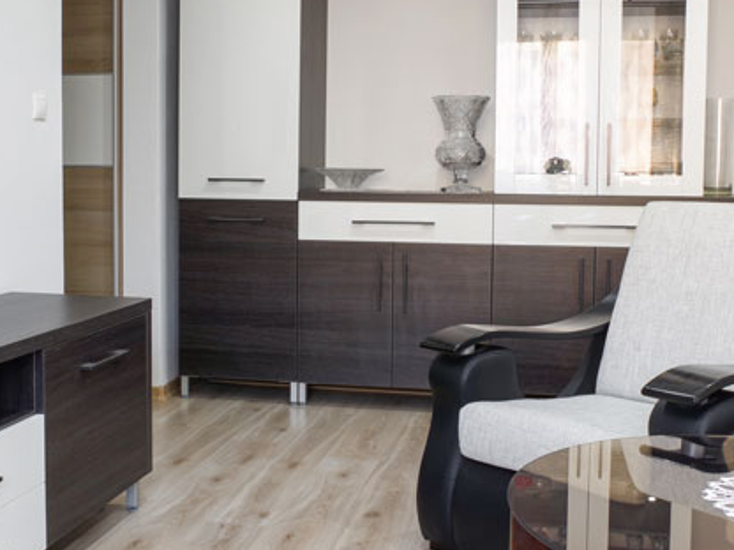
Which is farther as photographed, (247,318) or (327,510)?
(247,318)

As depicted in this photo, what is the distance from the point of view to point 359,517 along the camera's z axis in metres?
2.86

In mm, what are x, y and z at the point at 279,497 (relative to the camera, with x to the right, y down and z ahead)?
(-272, 688, 3014)

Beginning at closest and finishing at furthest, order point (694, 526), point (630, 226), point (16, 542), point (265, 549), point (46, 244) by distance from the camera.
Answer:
1. point (694, 526)
2. point (16, 542)
3. point (265, 549)
4. point (46, 244)
5. point (630, 226)

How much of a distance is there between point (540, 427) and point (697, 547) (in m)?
0.85

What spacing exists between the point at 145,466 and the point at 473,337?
1065mm

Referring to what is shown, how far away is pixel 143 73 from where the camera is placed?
4166 millimetres

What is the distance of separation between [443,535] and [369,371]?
1.71m

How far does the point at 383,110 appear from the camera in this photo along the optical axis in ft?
15.2

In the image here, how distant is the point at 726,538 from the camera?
1407 mm

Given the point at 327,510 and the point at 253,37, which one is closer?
the point at 327,510

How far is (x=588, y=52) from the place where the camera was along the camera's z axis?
402 centimetres

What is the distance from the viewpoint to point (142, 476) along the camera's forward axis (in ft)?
9.45

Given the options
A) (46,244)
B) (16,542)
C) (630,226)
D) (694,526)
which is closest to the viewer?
(694,526)

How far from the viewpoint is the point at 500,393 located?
8.38 feet

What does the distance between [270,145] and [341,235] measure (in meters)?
0.49

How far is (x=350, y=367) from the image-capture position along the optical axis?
13.8 feet

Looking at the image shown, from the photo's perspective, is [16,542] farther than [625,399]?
No

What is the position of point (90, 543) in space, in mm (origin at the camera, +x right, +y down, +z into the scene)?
(-744, 723, 2600)

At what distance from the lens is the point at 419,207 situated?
4087 mm

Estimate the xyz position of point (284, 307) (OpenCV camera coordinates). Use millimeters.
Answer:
(-358, 140, 4192)

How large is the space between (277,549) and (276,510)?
308 mm

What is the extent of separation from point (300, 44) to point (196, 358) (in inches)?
57.1
